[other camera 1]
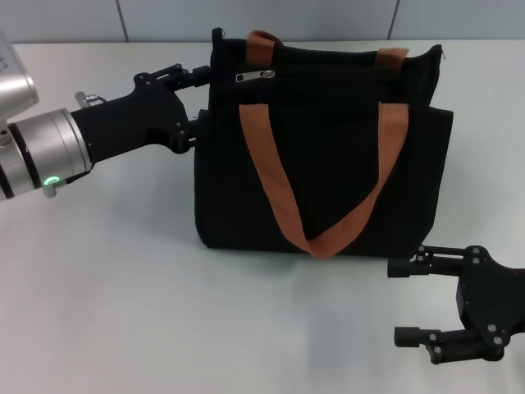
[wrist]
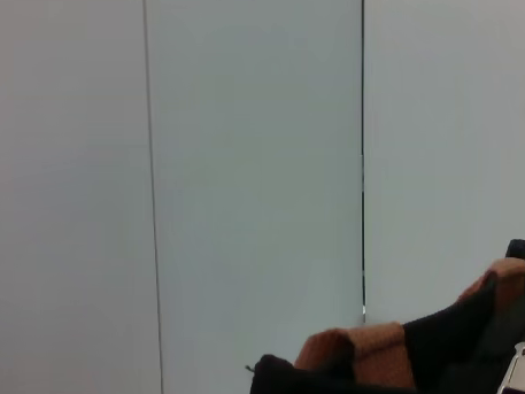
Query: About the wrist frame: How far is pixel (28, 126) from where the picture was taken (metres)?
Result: 0.506
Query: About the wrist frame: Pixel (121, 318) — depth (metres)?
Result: 0.591
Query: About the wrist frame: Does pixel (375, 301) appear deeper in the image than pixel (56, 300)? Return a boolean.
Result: True
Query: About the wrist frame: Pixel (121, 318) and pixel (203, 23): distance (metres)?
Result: 0.280
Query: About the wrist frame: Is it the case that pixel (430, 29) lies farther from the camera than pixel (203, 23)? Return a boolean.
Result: True
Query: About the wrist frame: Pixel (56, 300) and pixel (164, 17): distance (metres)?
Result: 0.261
